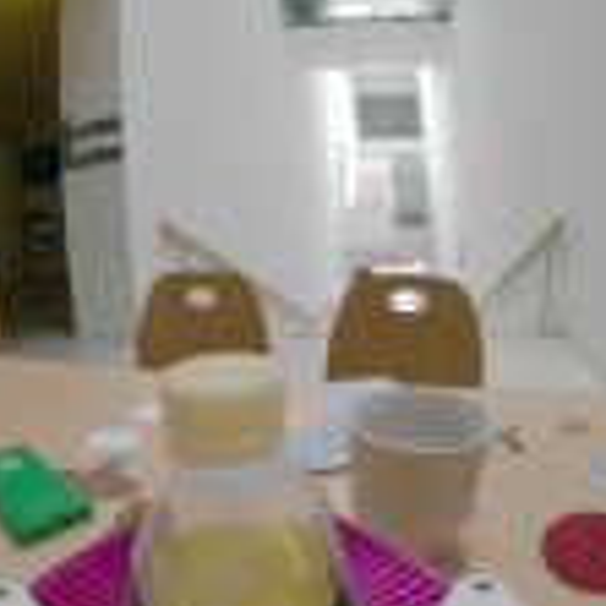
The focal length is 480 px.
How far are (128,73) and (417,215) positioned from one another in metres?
5.760

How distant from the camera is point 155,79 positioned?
3.387 meters

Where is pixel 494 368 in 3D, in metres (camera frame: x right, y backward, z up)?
(1.271, -2.958, -0.406)

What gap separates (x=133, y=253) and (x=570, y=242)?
3.157m

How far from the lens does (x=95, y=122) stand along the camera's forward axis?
3.127m

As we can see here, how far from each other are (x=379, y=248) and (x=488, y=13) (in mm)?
4629

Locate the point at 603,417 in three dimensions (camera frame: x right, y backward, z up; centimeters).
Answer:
(34.7, -45.1, -12.0)

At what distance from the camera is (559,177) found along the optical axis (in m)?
3.100

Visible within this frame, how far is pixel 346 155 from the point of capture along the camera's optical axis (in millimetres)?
7950

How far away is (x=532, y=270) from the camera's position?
3.808 m

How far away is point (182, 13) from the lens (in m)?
3.685

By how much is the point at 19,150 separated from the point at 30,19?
13.536ft

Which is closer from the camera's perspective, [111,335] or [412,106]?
[111,335]

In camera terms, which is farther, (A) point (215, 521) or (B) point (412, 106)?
(B) point (412, 106)

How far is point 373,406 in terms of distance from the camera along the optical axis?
0.996ft

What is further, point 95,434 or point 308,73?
point 308,73

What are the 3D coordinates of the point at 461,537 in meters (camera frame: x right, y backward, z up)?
(0.114, -0.288, -0.157)

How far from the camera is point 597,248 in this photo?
258.8 centimetres

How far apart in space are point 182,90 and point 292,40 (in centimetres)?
372.6

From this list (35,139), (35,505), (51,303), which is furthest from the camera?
(35,139)

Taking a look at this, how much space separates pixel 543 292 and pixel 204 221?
297.7cm

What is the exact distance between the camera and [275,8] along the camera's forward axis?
19.366ft

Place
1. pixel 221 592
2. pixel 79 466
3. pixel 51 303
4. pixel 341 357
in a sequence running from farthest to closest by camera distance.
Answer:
1. pixel 51 303
2. pixel 341 357
3. pixel 79 466
4. pixel 221 592
